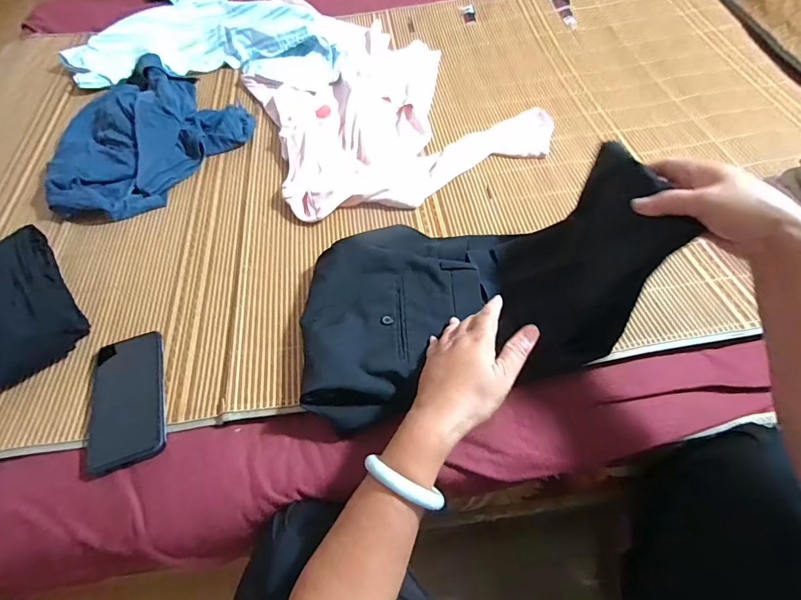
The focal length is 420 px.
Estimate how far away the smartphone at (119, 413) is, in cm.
48.1
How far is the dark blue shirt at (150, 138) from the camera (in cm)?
73.2
